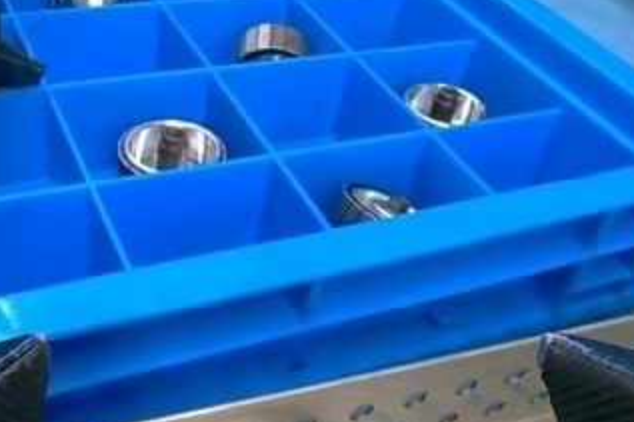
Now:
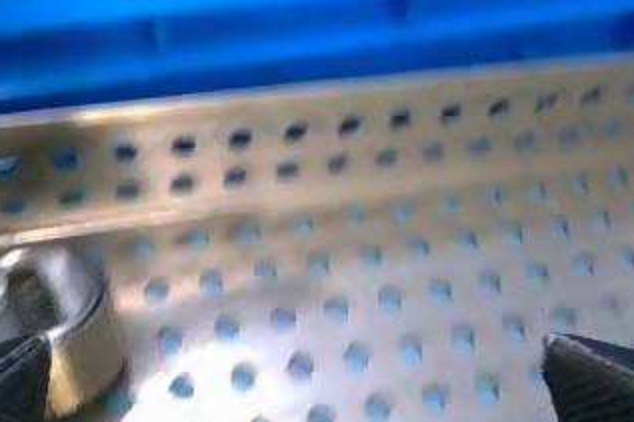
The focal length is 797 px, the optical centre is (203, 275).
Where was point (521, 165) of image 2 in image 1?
out of view
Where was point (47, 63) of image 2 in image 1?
out of view
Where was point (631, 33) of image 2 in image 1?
[552, 287]
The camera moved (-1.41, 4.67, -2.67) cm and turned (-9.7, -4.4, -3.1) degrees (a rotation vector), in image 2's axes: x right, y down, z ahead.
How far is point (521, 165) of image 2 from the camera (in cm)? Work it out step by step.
Match in image 1: out of view, so can't triangulate
Depth by eye ≈ 23.7 cm
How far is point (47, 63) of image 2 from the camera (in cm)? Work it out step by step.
Match in image 1: out of view, so can't triangulate
Depth by eye ≈ 18.3 cm
